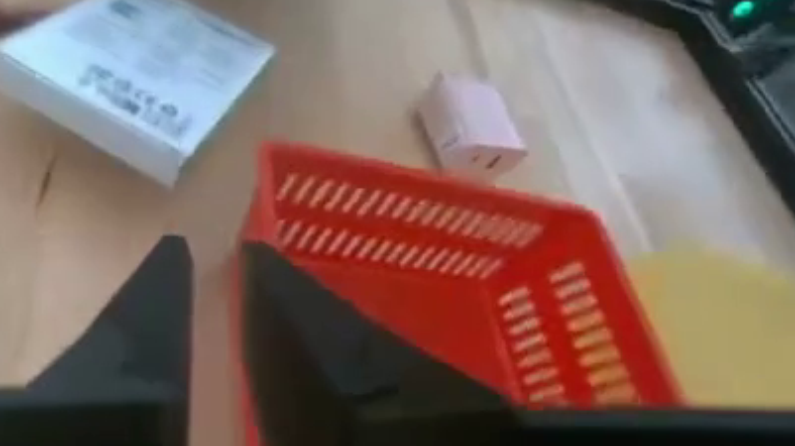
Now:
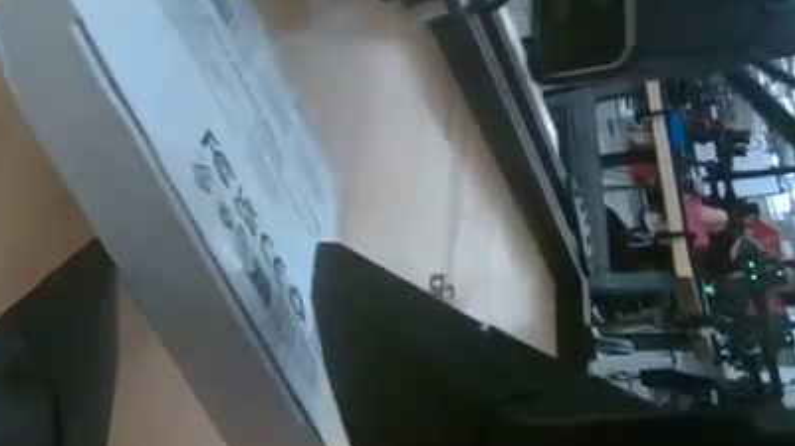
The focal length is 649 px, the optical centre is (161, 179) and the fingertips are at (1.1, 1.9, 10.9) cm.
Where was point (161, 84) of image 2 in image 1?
[66, 61]
